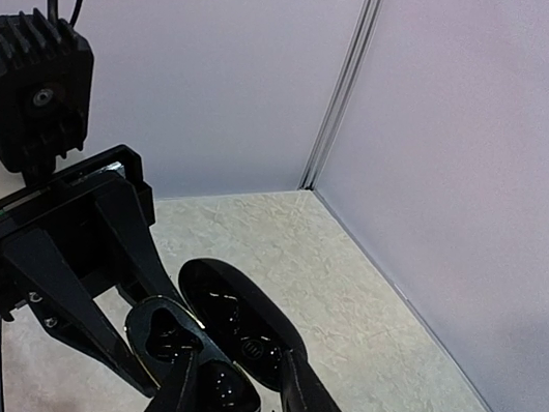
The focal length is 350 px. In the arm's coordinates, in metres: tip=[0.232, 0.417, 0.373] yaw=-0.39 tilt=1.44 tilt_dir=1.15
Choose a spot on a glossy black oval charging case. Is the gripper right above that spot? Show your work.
Glossy black oval charging case: at (252, 331)
Where the gripper would land: (239, 370)
Offset right in the image ~ 0.003 m
Offset up in the image ~ 0.011 m
Image right, in the arm's axes = (cos(yaw), sin(yaw)) = (cos(-0.39), sin(-0.39)) = (0.925, -0.380)
Image up, in the arm's axes = (-sin(yaw), cos(yaw)) = (0.380, 0.925)
Move = offset right * image right + offset up * image up = 0.003 * (0.925, -0.380) + 0.011 * (0.380, 0.925) = (0.007, 0.009) m
Target = tip + move = (0.232, 0.417) + (0.007, 0.009) = (0.239, 0.426) m
Distance to move = sqrt(0.007**2 + 0.009**2) = 0.011 m
Lined up (within 0.02 m)? 0.011 < 0.02, so yes
